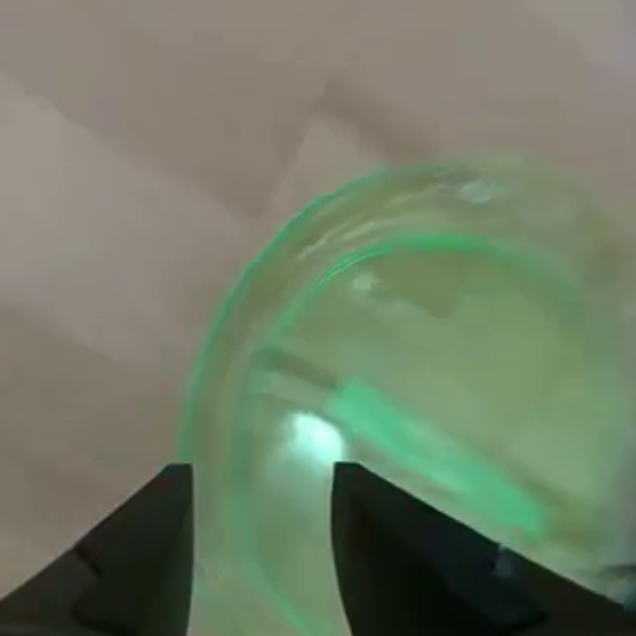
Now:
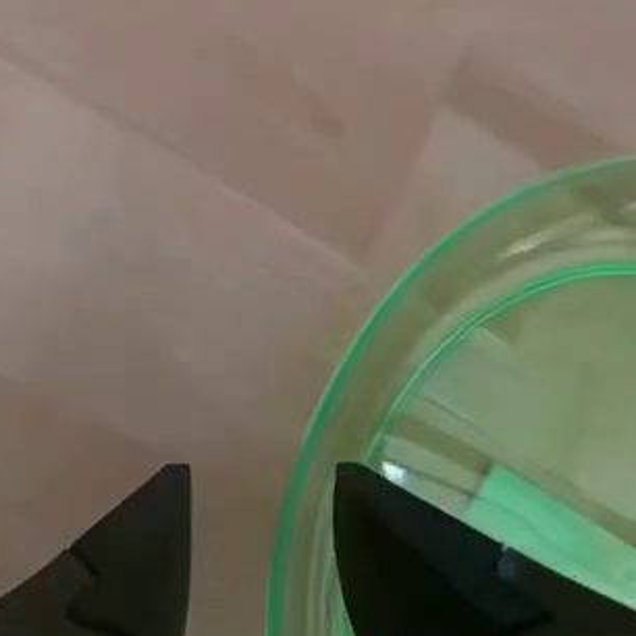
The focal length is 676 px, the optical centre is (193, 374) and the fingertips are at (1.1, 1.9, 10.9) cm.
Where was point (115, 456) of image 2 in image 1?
[80, 361]
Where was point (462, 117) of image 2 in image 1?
[326, 124]
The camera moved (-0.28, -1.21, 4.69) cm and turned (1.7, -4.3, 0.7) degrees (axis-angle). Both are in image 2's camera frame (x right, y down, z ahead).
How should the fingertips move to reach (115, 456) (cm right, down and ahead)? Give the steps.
Match in image 1: (80, 361)
Lens distortion: small
Corrected for the turn = (80, 361) rotated by (-1.7, 4.3, -0.7) degrees = (132, 382)
Shift in y = 382 - 456 = -74 px
Pixels from centre = 382 - 374 = 8 px
Depth = (focal length × move down - pixels from centre × move ahead) / shift = (676 × (-1.21) - 8 × 4.69) / (-74) = (-817.96 - 37.52) / (-74) = -855.48 / (-74) = 11.6 cm
Right of the camera = (x - centre x) × depth / focal length = (115 - 193) × 11.6 / 676 = -1.3 cm
Down from the camera = (y - centre y) × depth / focal length = (456 - 374) × 11.6 / 676 = 1.4 cm
From the fingertips = (right, down, depth) - fingertips = (-1.3, 1.4, 11.6) - (1.1, 1.9, 10.9) = (-2.4, -0.5, 0.7) cm
Between the fingers? maybe
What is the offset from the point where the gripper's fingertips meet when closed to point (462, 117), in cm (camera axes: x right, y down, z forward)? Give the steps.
Match in image 1: (326, 124)
Lens distortion: small
Corrected for the turn = (326, 124) rotated by (-1.7, 4.3, -0.7) degrees = (375, 140)
Shift in x = 375 - 462 = -87 px
Pixels from centre = 375 - 193 = 182 px
Depth = (focal length × move right - pixels from centre × move ahead) / shift = (676 × (-0.28) - 182 × 4.69) / (-87) = (-189.28 - 853.58) / (-87) = -1042.86 / (-87) = 12.0 cm
Right of the camera = (x - centre x) × depth / focal length = (462 - 193) × 12.0 / 676 = 4.8 cm
Down from the camera = (y - centre y) × depth / focal length = (117 - 374) × 12.0 / 676 = -4.6 cm
From the fingertips = (right, down, depth) - fingertips = (4.8, -4.6, 12.0) - (1.1, 1.9, 10.9) = (3.7, -6.5, 1.1) cm
Between the fingers? no
